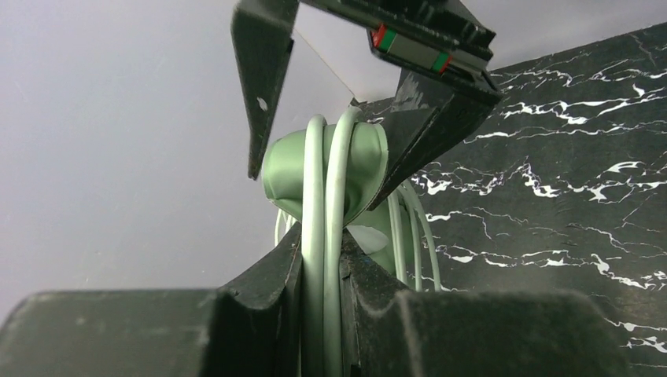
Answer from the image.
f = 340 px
Are the camera and the surface at (34, 283) separated by more than 32 in? Yes or no? No
How long would a straight line from the surface at (549, 274) to the surface at (34, 283) be? 25.8 in
What's the distance from my viewpoint to the surface at (522, 62)? 21.2 in
Is it the surface at (161, 176) or the surface at (503, 224) that's farther from the camera? The surface at (161, 176)
How far off is the surface at (549, 274) from whoever took this picture? 13.8 in
Which sits further from the lens, the surface at (139, 198) or the surface at (414, 31)? The surface at (139, 198)
